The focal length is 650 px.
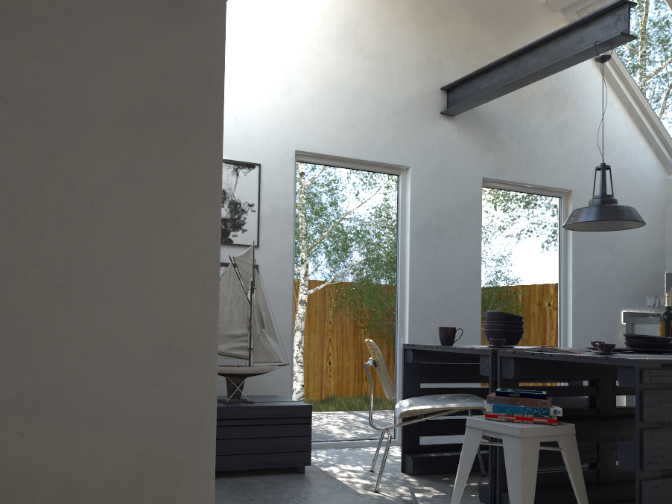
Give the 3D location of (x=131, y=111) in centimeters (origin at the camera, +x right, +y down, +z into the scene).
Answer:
(-74, -51, 234)

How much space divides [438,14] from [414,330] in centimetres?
250

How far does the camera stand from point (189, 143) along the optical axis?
2.44 meters

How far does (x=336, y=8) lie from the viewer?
4967 mm

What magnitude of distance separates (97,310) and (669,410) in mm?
2278

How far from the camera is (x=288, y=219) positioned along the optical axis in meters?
4.62

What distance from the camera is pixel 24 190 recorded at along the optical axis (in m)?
2.12

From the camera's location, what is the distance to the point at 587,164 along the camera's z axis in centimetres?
611

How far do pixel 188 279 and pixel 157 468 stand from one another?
0.70 metres

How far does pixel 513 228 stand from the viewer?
18.8 feet

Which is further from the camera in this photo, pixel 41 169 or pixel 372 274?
pixel 372 274

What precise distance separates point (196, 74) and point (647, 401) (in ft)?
7.09

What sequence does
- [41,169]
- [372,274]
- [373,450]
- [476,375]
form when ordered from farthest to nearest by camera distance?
[372,274] > [373,450] > [476,375] > [41,169]

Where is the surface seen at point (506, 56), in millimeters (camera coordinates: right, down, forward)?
(1166, -1333, 4772)

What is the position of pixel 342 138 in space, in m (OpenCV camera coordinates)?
(0.05, -0.82, 4.89)

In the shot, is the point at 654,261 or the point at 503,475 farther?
the point at 654,261

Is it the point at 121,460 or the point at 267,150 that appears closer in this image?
the point at 121,460

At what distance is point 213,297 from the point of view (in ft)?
7.95

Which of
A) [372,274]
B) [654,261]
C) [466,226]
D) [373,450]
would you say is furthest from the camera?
[654,261]

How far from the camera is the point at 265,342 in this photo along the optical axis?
395 cm

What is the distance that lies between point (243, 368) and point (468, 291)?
225 centimetres

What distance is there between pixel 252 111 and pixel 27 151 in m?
2.54

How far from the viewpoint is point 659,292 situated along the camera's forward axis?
643 cm
